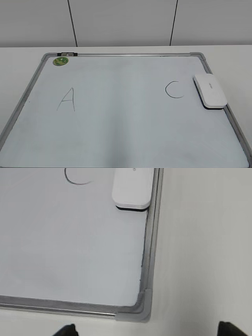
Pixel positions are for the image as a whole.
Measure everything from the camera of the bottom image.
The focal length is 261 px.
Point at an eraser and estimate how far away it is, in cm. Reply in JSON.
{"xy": [133, 186], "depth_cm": 42.0}
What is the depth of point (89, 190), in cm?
43.6
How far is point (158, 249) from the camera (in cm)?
40.9
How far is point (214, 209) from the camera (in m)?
0.434
